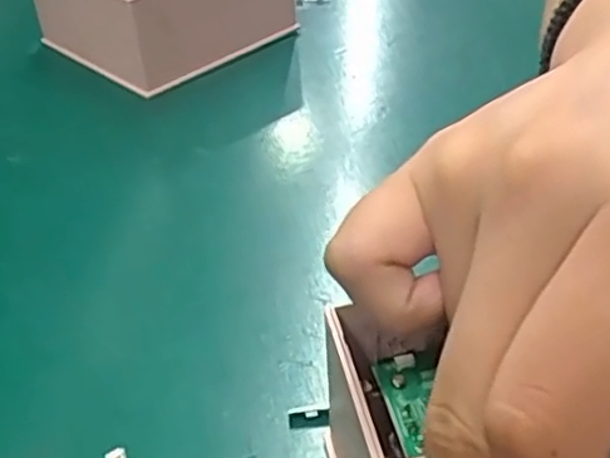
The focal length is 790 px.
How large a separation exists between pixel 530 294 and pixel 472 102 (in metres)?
0.720

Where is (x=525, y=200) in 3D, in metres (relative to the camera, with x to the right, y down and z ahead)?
(0.035, -0.005, 0.128)

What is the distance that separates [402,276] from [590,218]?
1.71 inches

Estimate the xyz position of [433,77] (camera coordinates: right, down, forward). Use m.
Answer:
(0.130, -0.153, 0.795)

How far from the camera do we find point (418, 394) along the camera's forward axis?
0.183 m

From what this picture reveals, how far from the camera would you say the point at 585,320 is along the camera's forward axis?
0.369 ft

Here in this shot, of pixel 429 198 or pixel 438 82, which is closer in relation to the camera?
pixel 429 198

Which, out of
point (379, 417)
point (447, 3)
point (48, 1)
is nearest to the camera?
point (379, 417)

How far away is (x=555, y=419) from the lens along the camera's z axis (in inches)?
4.28

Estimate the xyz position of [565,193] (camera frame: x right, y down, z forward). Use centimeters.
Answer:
(4.1, -0.6, 12.4)

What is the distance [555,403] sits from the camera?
0.109 m

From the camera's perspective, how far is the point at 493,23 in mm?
771

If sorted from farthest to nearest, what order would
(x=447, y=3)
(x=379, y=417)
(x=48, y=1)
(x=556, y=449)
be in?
1. (x=447, y=3)
2. (x=48, y=1)
3. (x=379, y=417)
4. (x=556, y=449)

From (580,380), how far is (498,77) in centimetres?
72.5

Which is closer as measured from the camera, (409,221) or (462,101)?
(409,221)

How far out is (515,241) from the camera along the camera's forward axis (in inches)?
5.02

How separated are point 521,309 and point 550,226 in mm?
14

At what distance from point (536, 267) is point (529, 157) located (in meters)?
0.018

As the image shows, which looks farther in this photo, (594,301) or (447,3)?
(447,3)

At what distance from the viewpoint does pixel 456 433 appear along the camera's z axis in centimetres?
12.6

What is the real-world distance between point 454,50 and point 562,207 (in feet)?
2.269

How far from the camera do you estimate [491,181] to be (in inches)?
5.35

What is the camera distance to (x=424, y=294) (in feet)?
0.513
